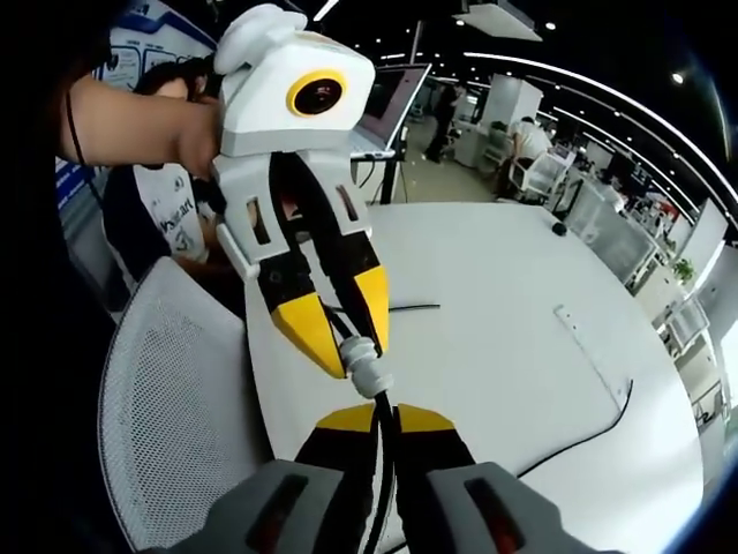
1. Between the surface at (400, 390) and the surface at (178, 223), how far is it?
27.6 inches
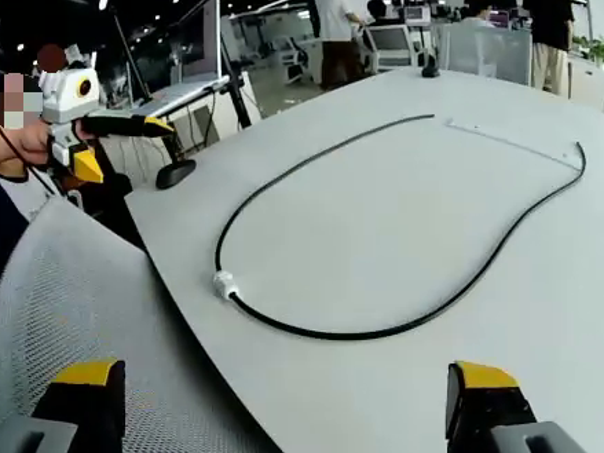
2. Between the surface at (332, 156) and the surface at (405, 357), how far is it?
14.7 inches
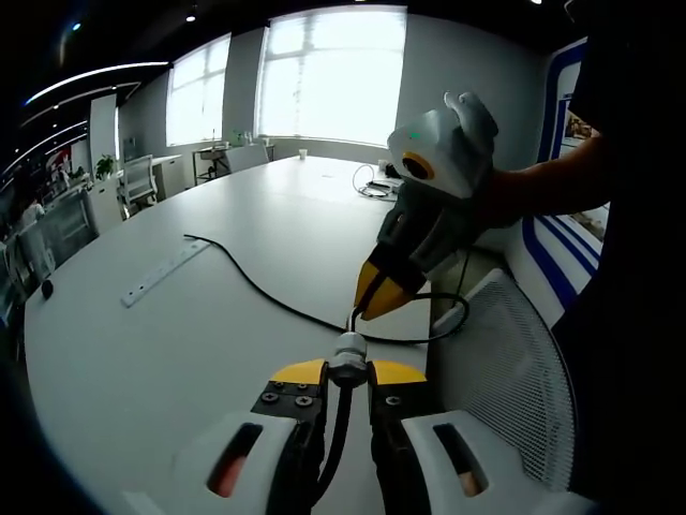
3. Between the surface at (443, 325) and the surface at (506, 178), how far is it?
11.3 inches
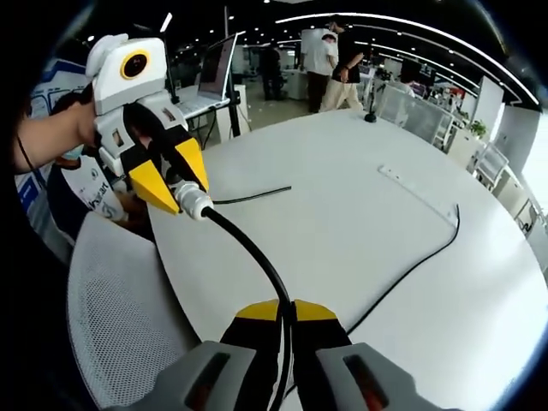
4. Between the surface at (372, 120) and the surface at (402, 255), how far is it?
31.1 inches
